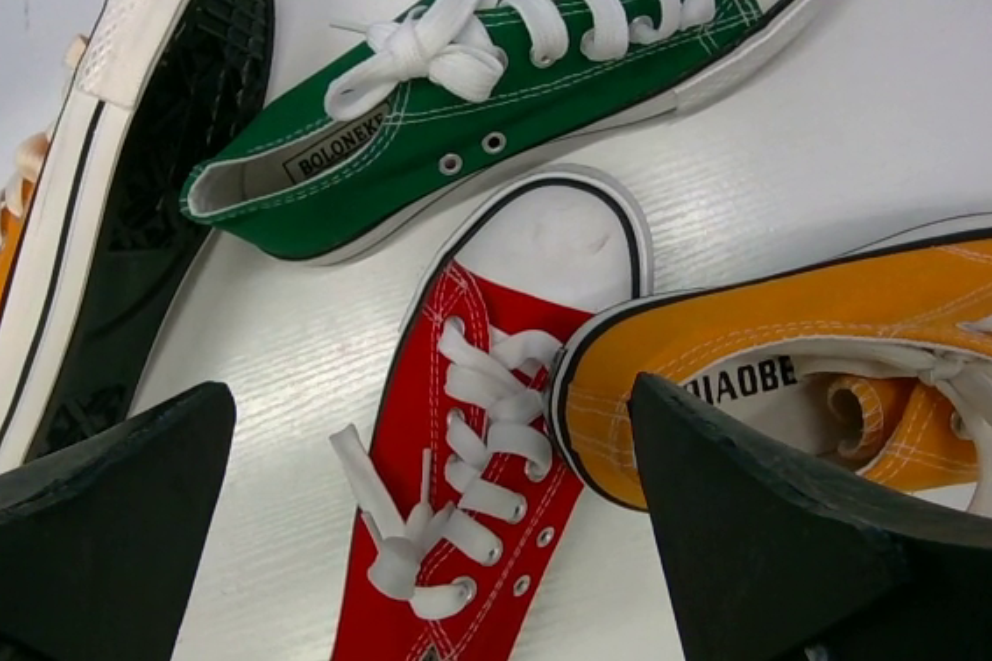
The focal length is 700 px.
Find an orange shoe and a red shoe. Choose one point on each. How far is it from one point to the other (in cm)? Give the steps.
Orange shoe: at (90, 248), depth ≈ 22.7 cm
Red shoe: at (463, 491), depth ≈ 22.5 cm
Gap in the image plane ≈ 14.6 cm
Depth gap = 22.7 − 22.5 = 0.2 cm
Straight-line distance = √(gap in the image plane² + depth gap²) = √(14.6² + 0.2²) = 14.6 cm
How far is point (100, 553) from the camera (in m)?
0.09
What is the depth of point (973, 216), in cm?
23.2
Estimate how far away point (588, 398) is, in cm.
18.8
